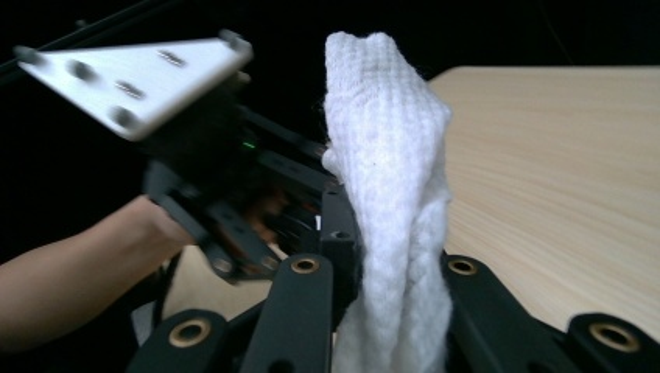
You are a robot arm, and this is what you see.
Input: How far from the camera would you say the spot at (140, 122) is?
A) 12.9 cm
B) 20.5 cm
C) 51.4 cm
D) 32.4 cm
Output: A
Input: Tell me the distance from the viewpoint to the spot at (487, 142).
A) 37.1 cm
B) 80.6 cm
Output: A
Input: Determine whether the spot at (590, 269) is positioned farther from the camera than the spot at (405, 255).
A) No
B) Yes
Output: B
Input: In this image, is the spot at (445, 95) over 20 cm away from the camera?
A) Yes
B) No
Output: A
Input: Could you estimate how far the spot at (526, 132) is from the camera?
A) 63.9 cm
B) 115.1 cm
C) 35.5 cm
D) 207.4 cm
Output: C
Input: How far off is the spot at (112, 286) from whoever took this picture?
A) 62.9 cm
B) 135.6 cm
C) 13.6 cm
D) 29.2 cm
Output: D
